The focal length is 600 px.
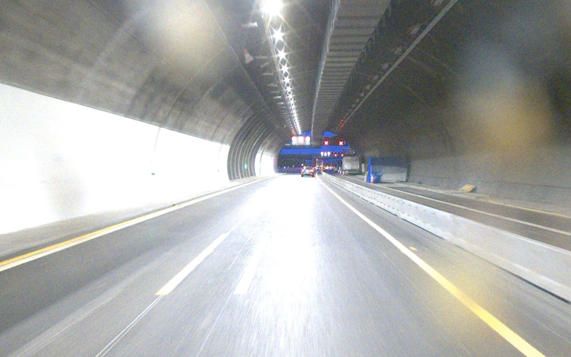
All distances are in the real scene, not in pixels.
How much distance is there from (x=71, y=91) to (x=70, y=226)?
3614 millimetres

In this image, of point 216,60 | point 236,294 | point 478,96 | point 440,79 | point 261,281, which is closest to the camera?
point 236,294

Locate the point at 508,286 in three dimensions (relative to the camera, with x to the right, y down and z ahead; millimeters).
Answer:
(2881, 1332, 7717)

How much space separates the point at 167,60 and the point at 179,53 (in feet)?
2.23

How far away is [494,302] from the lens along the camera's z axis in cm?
685

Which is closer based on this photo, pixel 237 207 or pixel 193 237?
pixel 193 237

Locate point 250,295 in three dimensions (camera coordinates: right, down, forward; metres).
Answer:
(-0.41, 1.32, 7.25)

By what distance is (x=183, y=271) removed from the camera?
8.76 m

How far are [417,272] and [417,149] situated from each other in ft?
151

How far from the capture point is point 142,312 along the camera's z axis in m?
6.42

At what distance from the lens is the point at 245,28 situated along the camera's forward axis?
24373 millimetres

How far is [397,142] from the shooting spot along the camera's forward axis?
207 feet

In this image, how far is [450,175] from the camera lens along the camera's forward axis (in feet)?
137

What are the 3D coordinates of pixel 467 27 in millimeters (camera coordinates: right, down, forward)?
(7409, -5879, 24191)

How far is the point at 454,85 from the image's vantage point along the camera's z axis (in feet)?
107

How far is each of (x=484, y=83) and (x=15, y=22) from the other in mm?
22490

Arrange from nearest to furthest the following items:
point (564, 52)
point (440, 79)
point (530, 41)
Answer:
1. point (564, 52)
2. point (530, 41)
3. point (440, 79)

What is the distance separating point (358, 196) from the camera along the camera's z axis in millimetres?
30560

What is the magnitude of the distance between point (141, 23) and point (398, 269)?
11.4 m

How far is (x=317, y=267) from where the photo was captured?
913cm

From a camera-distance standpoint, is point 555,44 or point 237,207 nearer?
point 555,44

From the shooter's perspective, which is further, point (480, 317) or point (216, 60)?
point (216, 60)

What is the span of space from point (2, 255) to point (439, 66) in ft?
85.4
